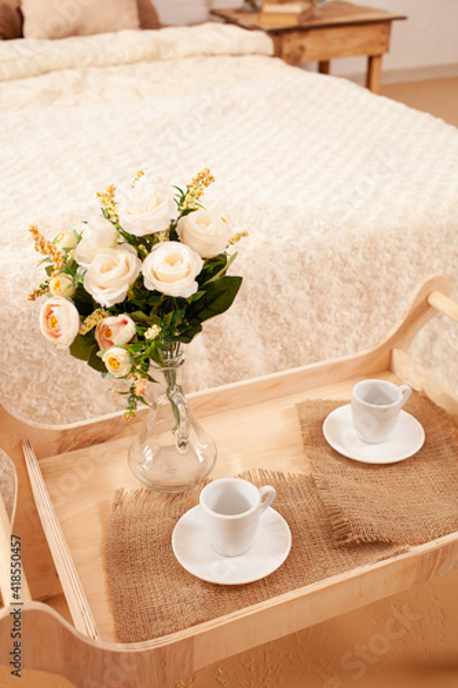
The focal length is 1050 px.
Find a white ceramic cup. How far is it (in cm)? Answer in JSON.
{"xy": [233, 513], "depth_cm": 107.9}
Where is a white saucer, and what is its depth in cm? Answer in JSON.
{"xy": [237, 566], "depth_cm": 108.0}
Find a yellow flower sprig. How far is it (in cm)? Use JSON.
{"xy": [51, 255], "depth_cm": 105.9}
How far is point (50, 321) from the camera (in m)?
1.041
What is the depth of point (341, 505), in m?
1.147
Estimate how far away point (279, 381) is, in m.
1.352
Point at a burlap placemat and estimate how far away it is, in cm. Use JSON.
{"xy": [200, 600], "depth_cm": 105.0}
